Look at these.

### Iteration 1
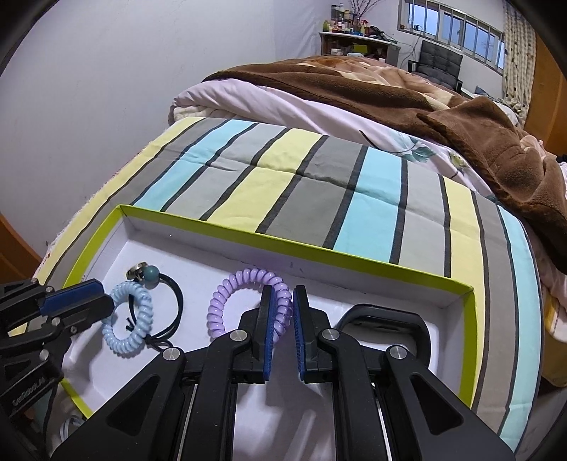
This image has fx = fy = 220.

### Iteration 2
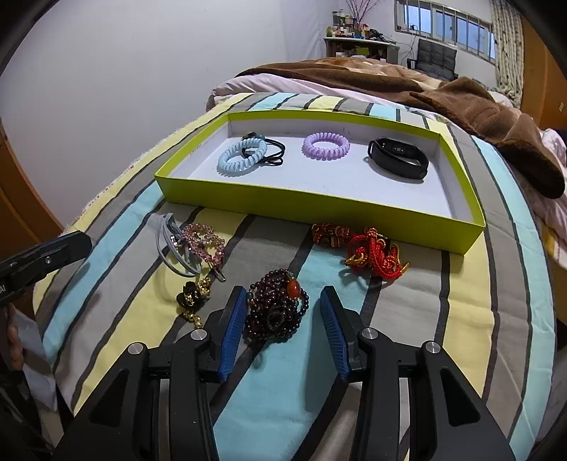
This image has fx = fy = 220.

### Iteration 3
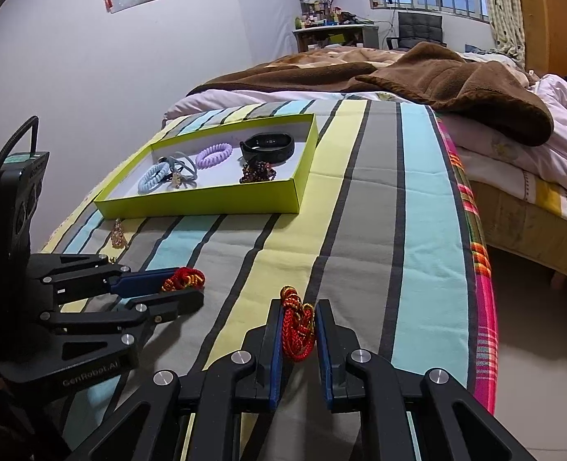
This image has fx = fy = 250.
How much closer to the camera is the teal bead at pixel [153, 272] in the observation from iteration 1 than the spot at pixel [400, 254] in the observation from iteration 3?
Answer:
0.025 metres
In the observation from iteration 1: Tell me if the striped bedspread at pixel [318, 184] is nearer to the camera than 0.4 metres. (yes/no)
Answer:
Yes
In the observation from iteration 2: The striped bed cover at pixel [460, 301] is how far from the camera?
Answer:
0.105 metres
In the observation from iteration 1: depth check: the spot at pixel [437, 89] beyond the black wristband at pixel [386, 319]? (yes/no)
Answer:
Yes
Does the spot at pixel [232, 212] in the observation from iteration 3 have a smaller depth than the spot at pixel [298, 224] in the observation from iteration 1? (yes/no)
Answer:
No
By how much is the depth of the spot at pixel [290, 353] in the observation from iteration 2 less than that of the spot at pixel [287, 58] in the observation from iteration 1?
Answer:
1.281 metres
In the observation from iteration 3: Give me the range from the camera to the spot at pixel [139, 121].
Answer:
1.187 metres
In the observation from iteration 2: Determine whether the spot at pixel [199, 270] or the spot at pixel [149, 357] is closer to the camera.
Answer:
The spot at pixel [149, 357]
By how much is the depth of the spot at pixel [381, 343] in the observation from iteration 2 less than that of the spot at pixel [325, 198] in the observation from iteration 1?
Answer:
0.114 metres
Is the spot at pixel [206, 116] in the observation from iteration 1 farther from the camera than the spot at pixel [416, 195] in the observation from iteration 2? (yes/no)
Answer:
Yes
